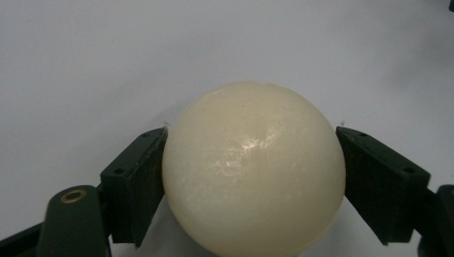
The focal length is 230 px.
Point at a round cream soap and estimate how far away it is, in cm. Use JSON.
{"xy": [254, 166], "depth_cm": 6.7}
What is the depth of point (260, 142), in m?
0.070
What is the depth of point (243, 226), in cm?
6.4
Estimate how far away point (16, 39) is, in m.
0.135
